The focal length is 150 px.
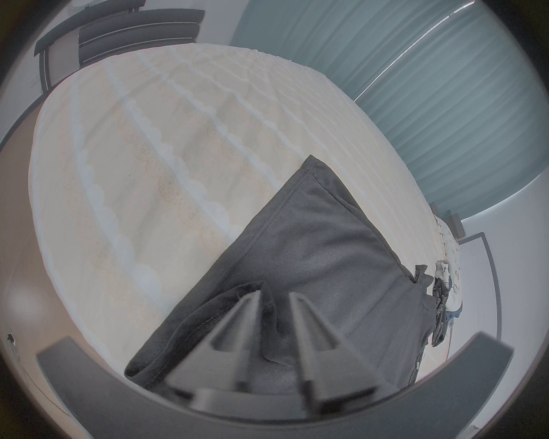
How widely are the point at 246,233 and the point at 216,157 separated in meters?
0.087

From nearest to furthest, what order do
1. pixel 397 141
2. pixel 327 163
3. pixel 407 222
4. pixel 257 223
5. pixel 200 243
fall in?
pixel 200 243
pixel 257 223
pixel 327 163
pixel 407 222
pixel 397 141

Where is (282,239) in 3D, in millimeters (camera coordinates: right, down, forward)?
(8, 19, 141)

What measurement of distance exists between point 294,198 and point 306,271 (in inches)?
3.17

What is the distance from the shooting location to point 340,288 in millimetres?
149

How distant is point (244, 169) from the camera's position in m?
0.155

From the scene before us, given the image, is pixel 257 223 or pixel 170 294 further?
pixel 257 223

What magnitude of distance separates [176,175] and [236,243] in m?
0.082

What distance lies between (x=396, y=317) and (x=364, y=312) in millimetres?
114

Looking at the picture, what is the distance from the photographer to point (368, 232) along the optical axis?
205 millimetres

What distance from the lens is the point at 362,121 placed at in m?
0.602

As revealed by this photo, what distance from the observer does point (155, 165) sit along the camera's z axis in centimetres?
10.9

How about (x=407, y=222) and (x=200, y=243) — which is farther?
(x=407, y=222)

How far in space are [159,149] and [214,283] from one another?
0.137 m

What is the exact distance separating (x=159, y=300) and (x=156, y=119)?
186mm

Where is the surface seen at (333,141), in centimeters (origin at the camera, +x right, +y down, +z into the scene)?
(13.1, -17.2, 28.8)

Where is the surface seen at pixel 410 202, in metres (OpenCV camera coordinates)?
(0.564, -0.071, 0.476)

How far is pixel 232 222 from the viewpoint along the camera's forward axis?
129 millimetres

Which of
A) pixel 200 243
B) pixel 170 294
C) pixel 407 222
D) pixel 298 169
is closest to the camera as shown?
pixel 170 294

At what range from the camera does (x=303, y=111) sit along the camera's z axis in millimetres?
281

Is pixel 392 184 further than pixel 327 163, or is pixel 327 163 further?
pixel 392 184

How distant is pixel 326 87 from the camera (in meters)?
0.582

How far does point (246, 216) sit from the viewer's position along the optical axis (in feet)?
0.452
